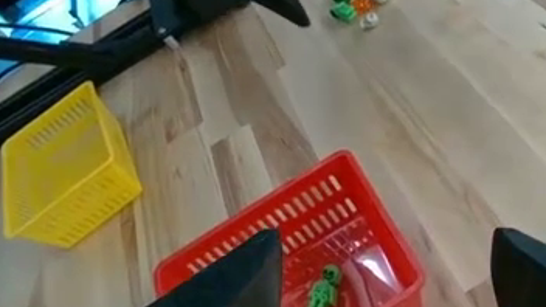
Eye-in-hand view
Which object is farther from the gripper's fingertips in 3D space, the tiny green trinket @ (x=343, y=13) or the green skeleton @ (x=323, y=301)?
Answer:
the tiny green trinket
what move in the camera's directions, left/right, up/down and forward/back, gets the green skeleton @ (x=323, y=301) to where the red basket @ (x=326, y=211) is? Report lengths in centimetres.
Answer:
right 0.1cm, then up 5.4cm, then forward 3.1cm
